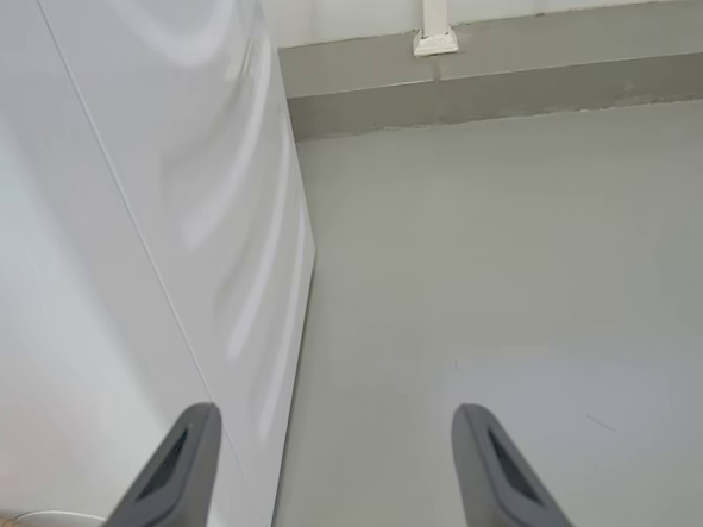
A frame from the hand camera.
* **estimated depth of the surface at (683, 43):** 97.3 centimeters
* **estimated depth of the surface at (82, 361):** 25.3 centimeters
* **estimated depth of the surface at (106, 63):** 26.3 centimeters
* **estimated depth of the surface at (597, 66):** 96.2 centimeters
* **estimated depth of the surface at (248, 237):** 45.8 centimeters
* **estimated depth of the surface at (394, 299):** 68.5 centimeters
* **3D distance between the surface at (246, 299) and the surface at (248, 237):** 4.8 centimeters
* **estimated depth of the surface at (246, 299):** 44.6 centimeters
